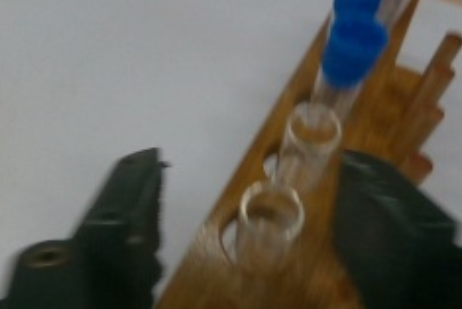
Operator: Estimate the physical length of the blue cap @ <354, 46> from the picture. Measure in centimeters. Roughly is fine.
Robot: 2 centimeters
